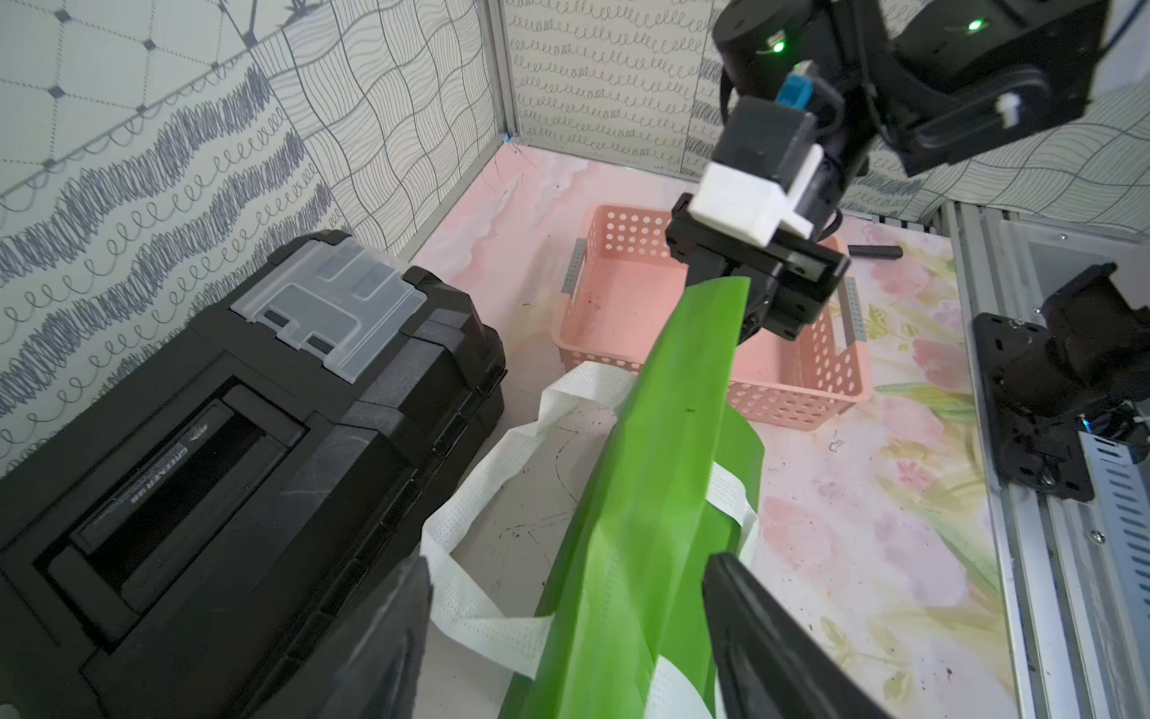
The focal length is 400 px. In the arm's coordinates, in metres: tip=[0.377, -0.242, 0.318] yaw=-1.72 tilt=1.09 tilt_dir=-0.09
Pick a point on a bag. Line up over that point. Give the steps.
Bag: at (608, 652)
Where the gripper would land: (585, 607)
Offset right in the picture ≈ 0.008 m
Offset up in the picture ≈ -0.013 m
Picture right, in the arm's axes = (cos(yaw), sin(yaw)) = (cos(-1.72), sin(-1.72)) = (-0.149, -0.989)
Picture up, in the arm's axes = (-sin(yaw), cos(yaw)) = (0.989, -0.149)
Move = offset right · picture right + offset up · picture up = 0.008 · (-0.149, -0.989) + (-0.013) · (0.989, -0.149) = (-0.014, -0.006) m
Goal = tip + move = (0.377, -0.242) + (-0.014, -0.006) = (0.363, -0.248) m
Distance to move = √((-0.014)² + (-0.006)²) = 0.015 m
Lined up already (within 0.02 m)? 0.015 < 0.02, so yes
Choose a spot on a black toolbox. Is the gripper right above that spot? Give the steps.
Black toolbox: at (241, 488)
Where the gripper would land: (585, 607)
Offset right in the picture ≈ -0.199 m
Offset up in the picture ≈ 0.059 m
Picture right, in the arm's axes = (cos(yaw), sin(yaw)) = (cos(-1.72), sin(-1.72)) = (-0.149, -0.989)
Picture up, in the arm's axes = (-sin(yaw), cos(yaw)) = (0.989, -0.149)
Move = offset right · picture right + offset up · picture up = -0.199 · (-0.149, -0.989) + 0.059 · (0.989, -0.149) = (0.088, 0.188) m
Goal = tip + move = (0.377, -0.242) + (0.088, 0.188) = (0.465, -0.054) m
Distance to move = √(0.088² + 0.188²) = 0.208 m
Lined up (within 0.02 m)? 0.208 ≥ 0.02, so no
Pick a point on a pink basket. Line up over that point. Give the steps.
Pink basket: at (772, 398)
Where the gripper would land: (585, 607)
Offset right in the picture ≈ 0.171 m
Offset up in the picture ≈ 0.174 m
Picture right, in the arm's axes = (cos(yaw), sin(yaw)) = (cos(-1.72), sin(-1.72)) = (-0.149, -0.989)
Picture up, in the arm's axes = (-sin(yaw), cos(yaw)) = (0.989, -0.149)
Move = offset right · picture right + offset up · picture up = 0.171 · (-0.149, -0.989) + 0.174 · (0.989, -0.149) = (0.147, -0.195) m
Goal = tip + move = (0.377, -0.242) + (0.147, -0.195) = (0.524, -0.437) m
Distance to move = √(0.147² + (-0.195)²) = 0.244 m
Lined up already (within 0.02 m)? 0.244 ≥ 0.02, so no
